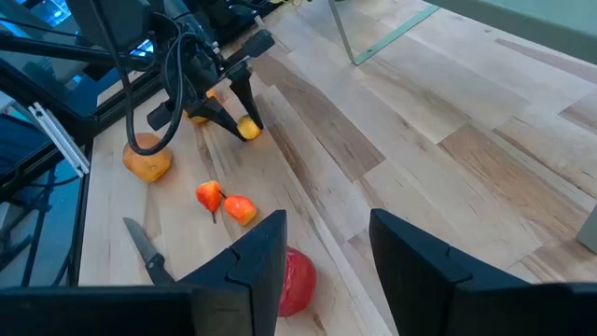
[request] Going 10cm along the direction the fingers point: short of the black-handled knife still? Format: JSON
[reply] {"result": true}
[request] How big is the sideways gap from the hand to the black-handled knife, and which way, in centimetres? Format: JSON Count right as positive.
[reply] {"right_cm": -18.4}
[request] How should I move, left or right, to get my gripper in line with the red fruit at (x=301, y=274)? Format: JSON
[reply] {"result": "left"}
